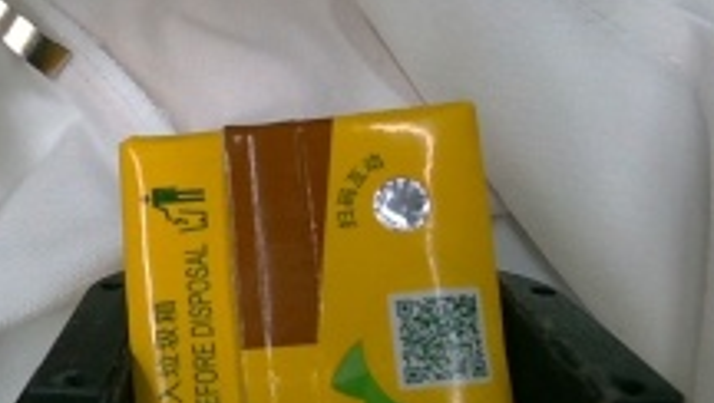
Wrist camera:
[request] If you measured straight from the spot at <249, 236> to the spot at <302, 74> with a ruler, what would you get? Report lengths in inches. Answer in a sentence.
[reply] distance from the spot at <249, 236> to the spot at <302, 74> is roughly 4.8 inches
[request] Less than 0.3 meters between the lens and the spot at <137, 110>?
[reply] yes
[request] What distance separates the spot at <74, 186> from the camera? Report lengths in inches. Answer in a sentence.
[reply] The range from the camera to the spot at <74, 186> is 5.9 inches.
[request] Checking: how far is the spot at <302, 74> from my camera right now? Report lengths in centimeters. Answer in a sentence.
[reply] From the viewpoint of this photo, the spot at <302, 74> is 18.3 centimeters away.
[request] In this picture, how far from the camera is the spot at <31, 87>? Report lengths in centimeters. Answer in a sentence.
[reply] From the lens, the spot at <31, 87> is about 16.8 centimeters away.
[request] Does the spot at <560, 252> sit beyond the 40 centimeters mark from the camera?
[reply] no
